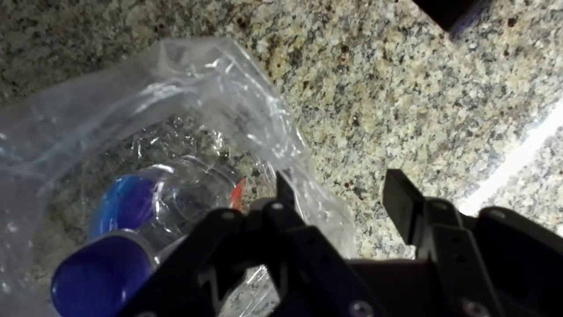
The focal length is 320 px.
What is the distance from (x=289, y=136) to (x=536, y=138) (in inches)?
8.63

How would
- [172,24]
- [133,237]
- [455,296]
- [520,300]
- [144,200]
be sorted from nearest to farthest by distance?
[455,296]
[520,300]
[133,237]
[144,200]
[172,24]

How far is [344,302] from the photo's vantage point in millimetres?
71

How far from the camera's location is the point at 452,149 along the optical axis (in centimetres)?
28.9

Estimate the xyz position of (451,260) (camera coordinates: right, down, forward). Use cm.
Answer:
(4.5, 2.7, 8.7)

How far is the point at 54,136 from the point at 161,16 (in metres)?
0.146

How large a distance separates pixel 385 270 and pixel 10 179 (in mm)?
349

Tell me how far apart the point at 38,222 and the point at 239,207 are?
0.191m

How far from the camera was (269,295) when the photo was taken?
30.8cm

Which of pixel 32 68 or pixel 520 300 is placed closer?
pixel 520 300

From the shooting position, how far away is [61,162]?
0.296 m

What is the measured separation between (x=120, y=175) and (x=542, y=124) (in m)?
0.381

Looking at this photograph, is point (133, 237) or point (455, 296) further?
point (133, 237)

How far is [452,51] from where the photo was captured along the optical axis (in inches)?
11.02

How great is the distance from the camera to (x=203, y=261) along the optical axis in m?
0.093

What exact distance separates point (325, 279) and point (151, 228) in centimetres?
11.5

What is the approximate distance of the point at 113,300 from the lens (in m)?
0.118

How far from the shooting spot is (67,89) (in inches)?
11.37

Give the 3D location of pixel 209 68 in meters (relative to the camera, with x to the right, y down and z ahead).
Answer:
(-0.065, -0.080, 0.284)

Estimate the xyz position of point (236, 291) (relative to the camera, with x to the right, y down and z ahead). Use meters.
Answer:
(-0.045, 0.126, 0.307)

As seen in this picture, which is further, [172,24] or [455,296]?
[172,24]

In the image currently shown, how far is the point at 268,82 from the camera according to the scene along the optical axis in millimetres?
285

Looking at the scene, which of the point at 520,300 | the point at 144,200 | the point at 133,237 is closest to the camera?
the point at 520,300
